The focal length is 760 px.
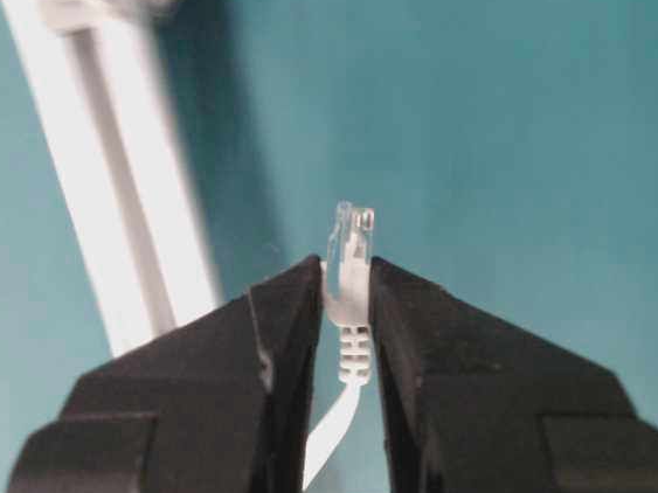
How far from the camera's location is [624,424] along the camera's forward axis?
0.245ft

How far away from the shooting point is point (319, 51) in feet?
0.734

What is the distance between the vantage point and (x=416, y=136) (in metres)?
0.231

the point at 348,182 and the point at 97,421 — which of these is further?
the point at 348,182

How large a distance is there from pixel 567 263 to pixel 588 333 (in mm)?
25

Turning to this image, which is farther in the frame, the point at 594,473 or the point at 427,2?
the point at 427,2

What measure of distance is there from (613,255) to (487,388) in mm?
182

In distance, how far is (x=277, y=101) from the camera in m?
0.224

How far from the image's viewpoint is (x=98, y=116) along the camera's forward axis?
0.619 ft

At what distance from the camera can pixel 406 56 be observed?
22.8cm

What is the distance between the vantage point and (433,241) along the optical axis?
0.236m

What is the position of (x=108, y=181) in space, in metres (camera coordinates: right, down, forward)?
(-0.055, -0.016, 0.191)

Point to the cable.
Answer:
(348, 317)

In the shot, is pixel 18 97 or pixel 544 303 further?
pixel 544 303

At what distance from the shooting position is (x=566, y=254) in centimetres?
24.4

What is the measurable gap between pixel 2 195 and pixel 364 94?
4.23 inches

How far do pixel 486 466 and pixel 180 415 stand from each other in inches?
1.19

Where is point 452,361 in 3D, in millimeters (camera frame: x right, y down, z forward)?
(14, 13, 88)
